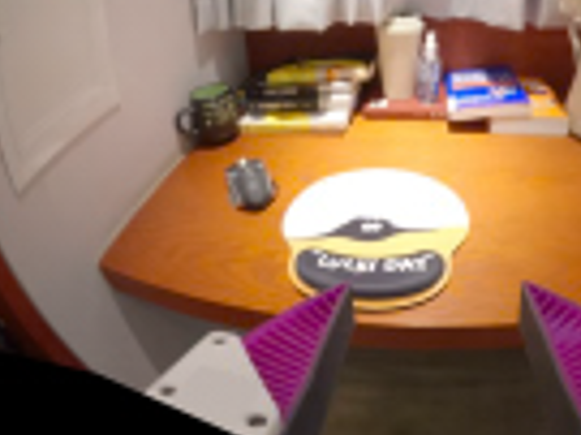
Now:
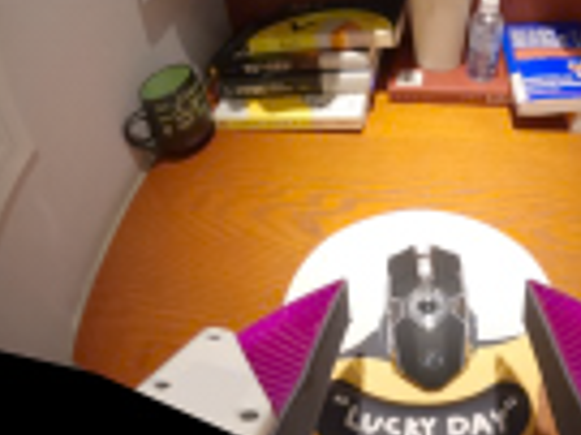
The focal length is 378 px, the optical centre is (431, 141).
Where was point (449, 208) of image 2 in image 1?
[398, 170]
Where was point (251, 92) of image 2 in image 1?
[269, 108]
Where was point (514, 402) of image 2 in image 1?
[430, 257]
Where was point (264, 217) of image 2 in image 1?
[276, 175]
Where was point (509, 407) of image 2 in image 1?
[427, 259]
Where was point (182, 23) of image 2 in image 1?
[219, 59]
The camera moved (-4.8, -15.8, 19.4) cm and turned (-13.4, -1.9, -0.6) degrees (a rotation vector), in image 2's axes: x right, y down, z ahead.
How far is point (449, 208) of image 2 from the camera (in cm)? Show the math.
Same point in image 1: (398, 170)
Lens distortion: small
With the camera's turn undone = (398, 170) rotated by (13.4, 1.9, 0.6) degrees = (411, 81)
Parallax in y = 81 − 208 = -127 px
Pixels from centre = 81 − 141 = -60 px
Depth = (focal length × move down − pixels from centre × move ahead) ÷ parallax = (378 × (-15.8) − (-60) × 19.4) ÷ (-127) = (-5972.4 − (-1164)) ÷ (-127) = -4808.4 ÷ (-127) = 37.9 cm
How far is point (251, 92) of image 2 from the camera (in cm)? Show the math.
Same point in image 1: (269, 108)
Lens distortion: too large to triangulate
Depth by eye ≈ 46.8 cm
